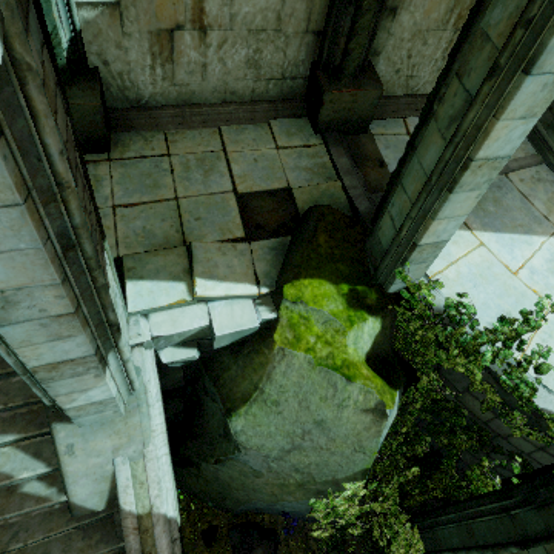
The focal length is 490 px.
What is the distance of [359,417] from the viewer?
6542mm

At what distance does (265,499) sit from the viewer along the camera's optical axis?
8.06m

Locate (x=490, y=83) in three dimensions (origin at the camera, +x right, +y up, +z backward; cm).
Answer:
(171, 155, -359)

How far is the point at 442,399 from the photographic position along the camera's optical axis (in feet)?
24.0

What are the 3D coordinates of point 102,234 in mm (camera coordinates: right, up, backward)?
(-1475, 403, -4484)

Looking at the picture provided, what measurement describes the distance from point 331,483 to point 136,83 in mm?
6332

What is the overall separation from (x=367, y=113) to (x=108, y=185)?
13.2 ft

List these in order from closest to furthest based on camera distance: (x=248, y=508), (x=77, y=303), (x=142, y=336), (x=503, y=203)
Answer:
(x=77, y=303) < (x=142, y=336) < (x=503, y=203) < (x=248, y=508)

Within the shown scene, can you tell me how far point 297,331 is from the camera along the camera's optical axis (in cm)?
633

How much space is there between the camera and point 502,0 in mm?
3272

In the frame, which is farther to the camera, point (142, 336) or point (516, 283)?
point (516, 283)

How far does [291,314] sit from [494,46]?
13.1ft

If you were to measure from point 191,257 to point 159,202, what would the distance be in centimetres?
107

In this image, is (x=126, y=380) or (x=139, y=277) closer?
(x=126, y=380)

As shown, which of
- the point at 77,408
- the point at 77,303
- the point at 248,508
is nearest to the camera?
the point at 77,303

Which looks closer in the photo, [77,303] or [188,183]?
[77,303]

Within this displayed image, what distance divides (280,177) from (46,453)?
4.43 metres

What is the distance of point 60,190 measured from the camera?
2.79 m

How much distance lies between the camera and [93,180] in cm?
699

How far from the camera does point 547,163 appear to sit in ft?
27.3

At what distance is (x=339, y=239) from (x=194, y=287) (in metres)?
1.96

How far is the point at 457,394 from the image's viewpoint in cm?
718

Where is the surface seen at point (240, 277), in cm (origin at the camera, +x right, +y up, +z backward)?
(-43, 3, -649)
